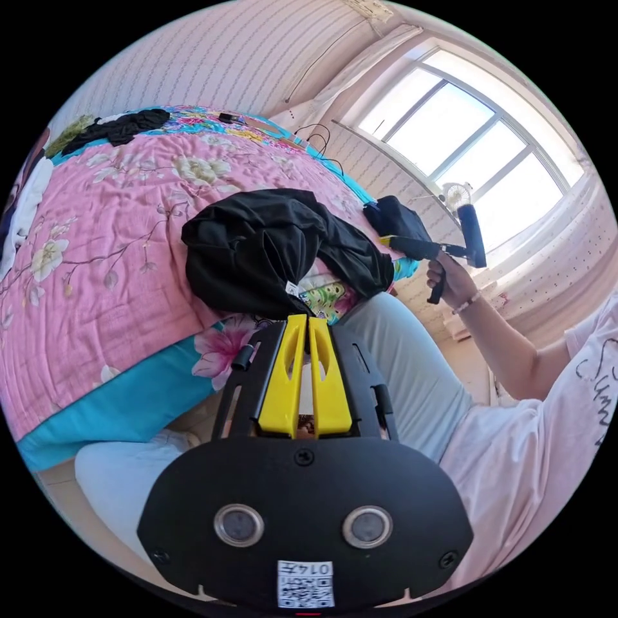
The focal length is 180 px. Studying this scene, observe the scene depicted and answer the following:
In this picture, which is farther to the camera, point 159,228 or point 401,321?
point 401,321

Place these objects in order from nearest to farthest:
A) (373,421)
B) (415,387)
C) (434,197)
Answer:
(373,421) → (415,387) → (434,197)

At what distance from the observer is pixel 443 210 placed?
47.04 inches

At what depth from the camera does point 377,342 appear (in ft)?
1.30

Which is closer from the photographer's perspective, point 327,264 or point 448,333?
point 327,264

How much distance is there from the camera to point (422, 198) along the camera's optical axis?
128.2 cm

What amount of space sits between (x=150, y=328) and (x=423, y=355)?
0.48m

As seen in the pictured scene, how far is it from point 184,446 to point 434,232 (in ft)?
7.29

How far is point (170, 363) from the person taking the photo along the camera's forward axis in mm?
201

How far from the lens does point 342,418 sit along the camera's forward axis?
0.06 metres

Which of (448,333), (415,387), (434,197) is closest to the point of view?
(415,387)

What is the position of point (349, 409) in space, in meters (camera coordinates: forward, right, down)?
(0.066, 0.015, 0.037)

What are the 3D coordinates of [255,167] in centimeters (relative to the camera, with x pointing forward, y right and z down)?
(49.6, -19.5, -52.2)

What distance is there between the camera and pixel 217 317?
9.73 inches

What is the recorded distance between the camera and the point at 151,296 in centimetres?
19.2

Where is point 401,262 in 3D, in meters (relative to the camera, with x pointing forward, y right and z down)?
(0.743, 0.412, -0.240)

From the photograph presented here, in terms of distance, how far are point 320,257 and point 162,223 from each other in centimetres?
35.0

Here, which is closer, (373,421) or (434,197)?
(373,421)

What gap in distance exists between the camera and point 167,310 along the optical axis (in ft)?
0.67

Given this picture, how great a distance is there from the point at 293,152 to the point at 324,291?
1.07 meters

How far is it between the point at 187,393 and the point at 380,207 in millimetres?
949

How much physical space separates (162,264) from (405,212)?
92.9 centimetres

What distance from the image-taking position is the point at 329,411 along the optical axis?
6.5 centimetres
